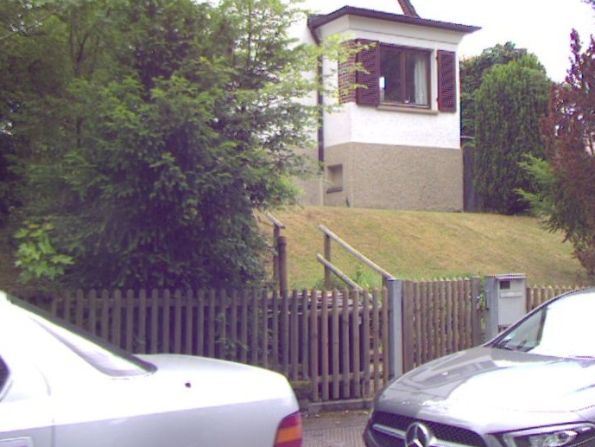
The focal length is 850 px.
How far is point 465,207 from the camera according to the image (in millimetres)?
18342

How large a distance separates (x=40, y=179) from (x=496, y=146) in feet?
44.2

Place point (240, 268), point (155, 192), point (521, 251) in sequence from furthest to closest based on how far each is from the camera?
point (521, 251) > point (240, 268) > point (155, 192)

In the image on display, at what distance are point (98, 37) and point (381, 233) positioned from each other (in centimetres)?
912

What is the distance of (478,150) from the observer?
19.7 m

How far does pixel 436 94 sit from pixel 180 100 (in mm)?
15610

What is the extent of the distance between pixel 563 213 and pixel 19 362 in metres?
12.9

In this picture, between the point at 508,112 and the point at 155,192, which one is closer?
the point at 155,192

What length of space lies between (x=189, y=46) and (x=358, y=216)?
9064 millimetres

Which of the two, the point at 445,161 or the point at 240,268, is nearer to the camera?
the point at 240,268

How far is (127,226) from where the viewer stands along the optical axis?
695 centimetres

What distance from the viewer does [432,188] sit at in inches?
837

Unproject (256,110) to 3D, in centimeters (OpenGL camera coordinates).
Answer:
(-38, 98, -773)

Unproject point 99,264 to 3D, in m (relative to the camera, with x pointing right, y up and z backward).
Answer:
(-1.73, -0.34, -7.37)

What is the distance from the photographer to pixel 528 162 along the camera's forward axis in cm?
1598

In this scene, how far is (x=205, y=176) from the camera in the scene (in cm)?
674

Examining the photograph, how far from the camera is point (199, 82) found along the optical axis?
711 centimetres

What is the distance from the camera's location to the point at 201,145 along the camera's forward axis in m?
6.75

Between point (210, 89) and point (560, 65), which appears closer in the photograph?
point (210, 89)

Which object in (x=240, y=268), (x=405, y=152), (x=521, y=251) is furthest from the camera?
(x=405, y=152)

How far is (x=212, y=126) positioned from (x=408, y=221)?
8.86m

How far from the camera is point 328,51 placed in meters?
7.17

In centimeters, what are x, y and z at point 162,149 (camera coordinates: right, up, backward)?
(-105, 55, -654)
